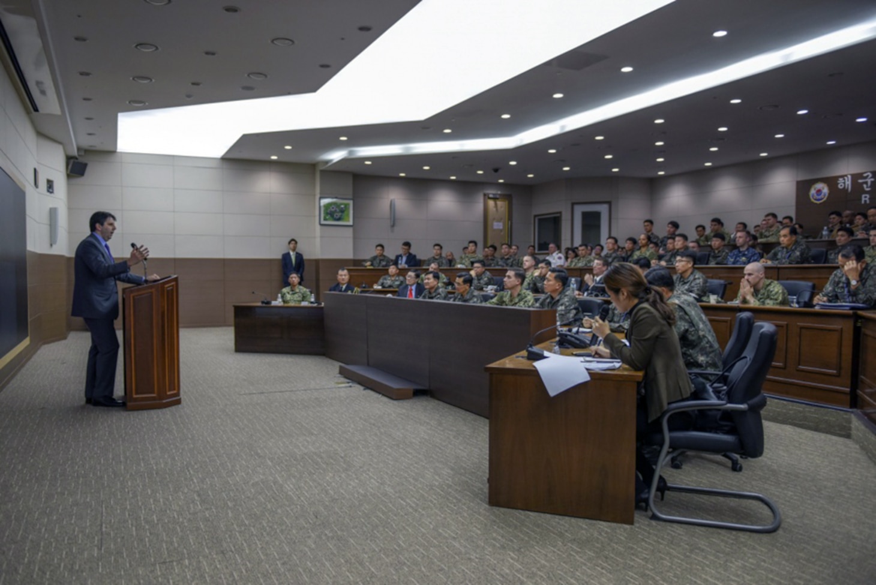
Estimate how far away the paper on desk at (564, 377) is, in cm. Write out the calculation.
Edges: (541, 379), (581, 359)
Physical size ≈ 22.2 cm
Size in pixels = √((581 − 541)² + (379 − 359)²) = 45 px
Focal length ≈ 580 px
Depth = focal length × physical size ÷ size in pixels = 580 × 22.2 ÷ 45 = 286.1 cm
